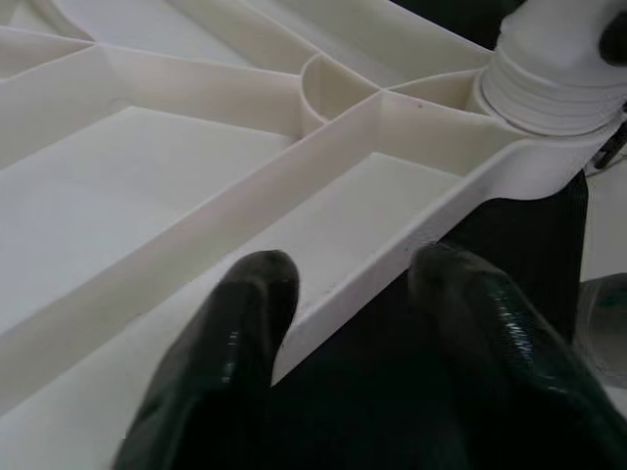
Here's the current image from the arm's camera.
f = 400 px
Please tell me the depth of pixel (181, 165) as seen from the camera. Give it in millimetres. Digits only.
198
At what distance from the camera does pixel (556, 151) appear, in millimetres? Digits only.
186
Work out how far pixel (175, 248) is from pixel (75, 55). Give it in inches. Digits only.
5.1
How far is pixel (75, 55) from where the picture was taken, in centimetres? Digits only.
19.8
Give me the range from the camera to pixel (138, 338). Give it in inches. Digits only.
5.5
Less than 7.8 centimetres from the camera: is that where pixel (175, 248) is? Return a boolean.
false
